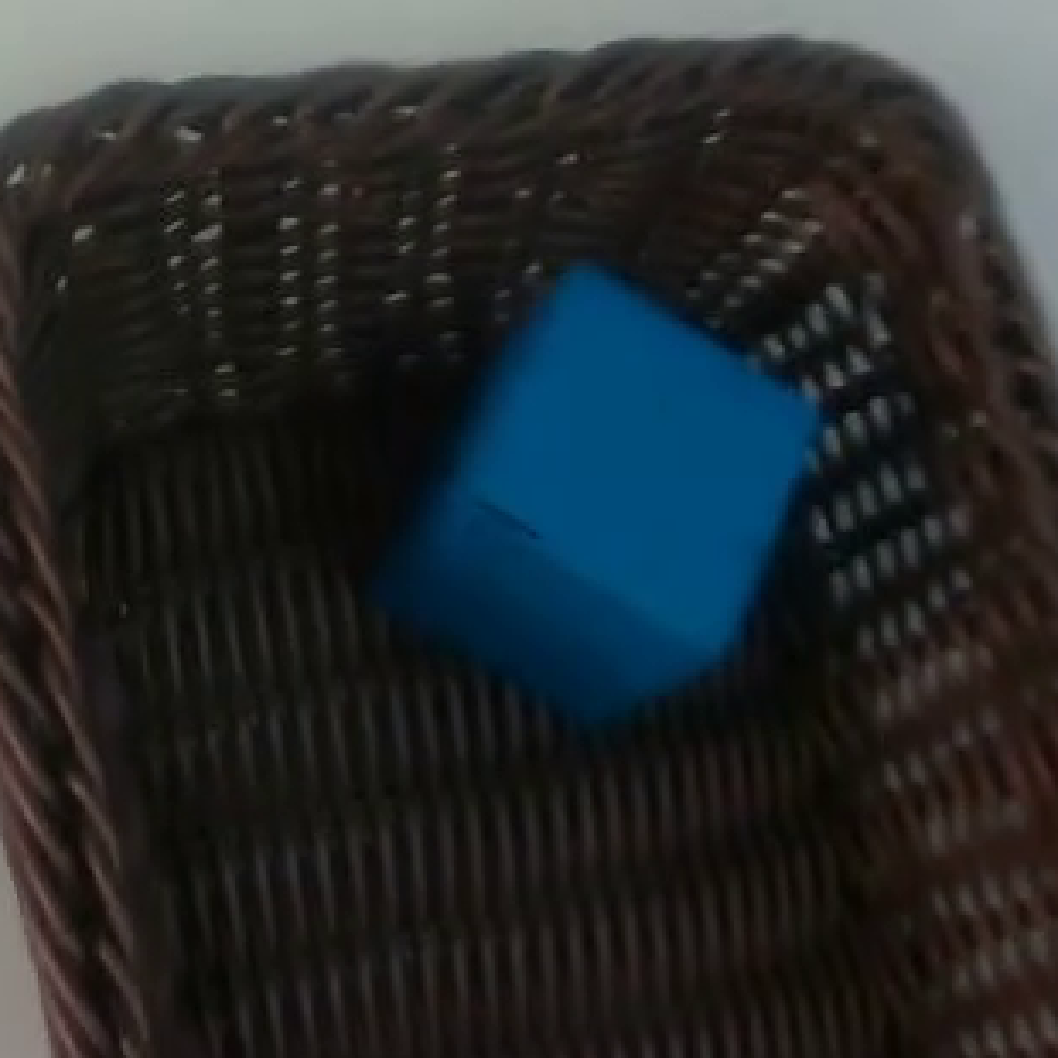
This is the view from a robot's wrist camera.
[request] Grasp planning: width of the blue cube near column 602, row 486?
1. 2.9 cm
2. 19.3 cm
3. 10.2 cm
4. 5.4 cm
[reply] 4.
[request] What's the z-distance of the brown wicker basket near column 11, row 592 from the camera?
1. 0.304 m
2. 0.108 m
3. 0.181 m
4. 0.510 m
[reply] 1.
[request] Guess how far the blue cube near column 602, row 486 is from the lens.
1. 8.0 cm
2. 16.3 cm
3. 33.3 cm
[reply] 3.
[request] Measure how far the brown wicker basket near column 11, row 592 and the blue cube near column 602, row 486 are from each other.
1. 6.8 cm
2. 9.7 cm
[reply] 2.
